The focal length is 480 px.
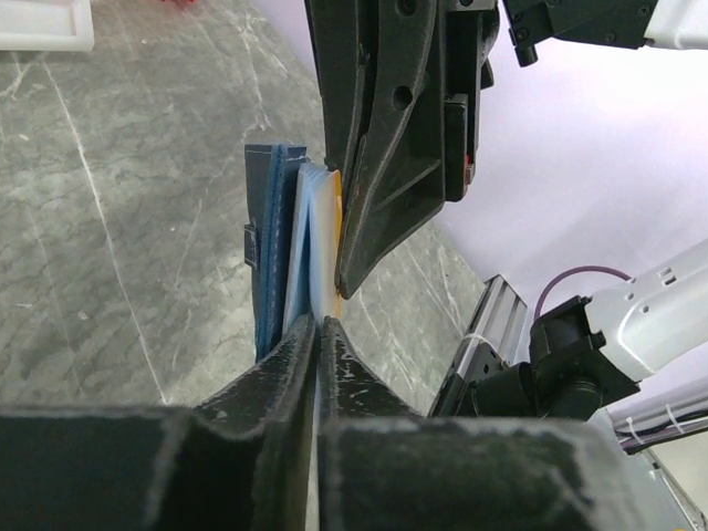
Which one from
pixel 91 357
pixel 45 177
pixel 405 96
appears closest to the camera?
pixel 405 96

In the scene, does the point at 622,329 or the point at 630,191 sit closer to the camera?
the point at 622,329

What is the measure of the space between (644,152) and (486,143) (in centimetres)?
19.0

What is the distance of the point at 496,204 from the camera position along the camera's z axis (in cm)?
69.0

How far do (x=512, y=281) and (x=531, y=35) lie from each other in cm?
52.5

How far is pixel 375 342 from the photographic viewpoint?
0.434 meters

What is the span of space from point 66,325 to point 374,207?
0.604 ft

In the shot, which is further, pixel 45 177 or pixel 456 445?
pixel 45 177

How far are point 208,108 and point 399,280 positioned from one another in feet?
0.855

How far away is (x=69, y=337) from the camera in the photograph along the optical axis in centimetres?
25.2

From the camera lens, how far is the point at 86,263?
28.3 cm

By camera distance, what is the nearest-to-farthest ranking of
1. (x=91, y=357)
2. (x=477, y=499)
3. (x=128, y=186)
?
(x=477, y=499) → (x=91, y=357) → (x=128, y=186)

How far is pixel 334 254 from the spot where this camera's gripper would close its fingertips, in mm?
44

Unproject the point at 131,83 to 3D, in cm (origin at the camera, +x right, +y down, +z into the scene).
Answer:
(-18.9, -15.4, 39.8)

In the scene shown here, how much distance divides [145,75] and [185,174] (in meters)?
0.112

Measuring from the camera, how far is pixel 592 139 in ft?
1.999

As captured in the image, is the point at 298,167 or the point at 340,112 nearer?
the point at 298,167

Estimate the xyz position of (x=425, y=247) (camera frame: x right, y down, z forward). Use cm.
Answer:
(9.0, -2.3, 61.0)

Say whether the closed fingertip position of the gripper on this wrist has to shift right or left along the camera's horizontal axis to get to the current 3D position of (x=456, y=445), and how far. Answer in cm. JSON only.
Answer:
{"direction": "right", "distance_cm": 1.7}

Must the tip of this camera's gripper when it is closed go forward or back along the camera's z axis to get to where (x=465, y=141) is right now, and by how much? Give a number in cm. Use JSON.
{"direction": "forward", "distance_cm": 7.1}

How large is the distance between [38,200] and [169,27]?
290mm

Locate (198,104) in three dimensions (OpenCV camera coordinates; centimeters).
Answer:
(-14.7, -15.2, 44.8)

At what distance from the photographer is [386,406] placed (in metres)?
0.079

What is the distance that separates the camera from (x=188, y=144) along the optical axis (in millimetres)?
407

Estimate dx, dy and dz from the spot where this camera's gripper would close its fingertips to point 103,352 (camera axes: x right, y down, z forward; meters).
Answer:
(-0.130, 0.030, 0.113)

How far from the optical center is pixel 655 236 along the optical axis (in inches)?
24.52

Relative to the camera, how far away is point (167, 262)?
324mm
